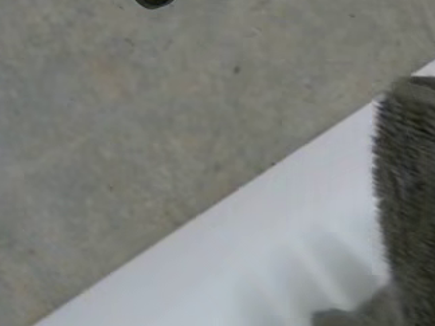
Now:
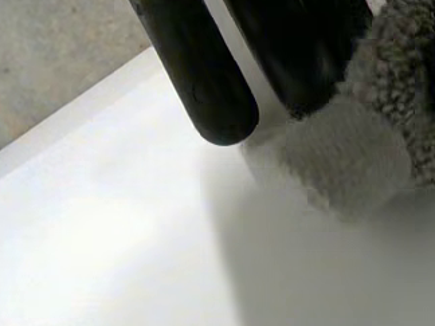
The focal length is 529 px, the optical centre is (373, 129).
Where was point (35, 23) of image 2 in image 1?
[69, 202]
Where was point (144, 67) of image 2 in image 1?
[178, 256]
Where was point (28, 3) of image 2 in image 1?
[65, 182]
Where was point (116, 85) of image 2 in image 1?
[146, 274]
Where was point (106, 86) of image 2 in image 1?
[135, 273]
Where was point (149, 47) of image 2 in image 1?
[184, 226]
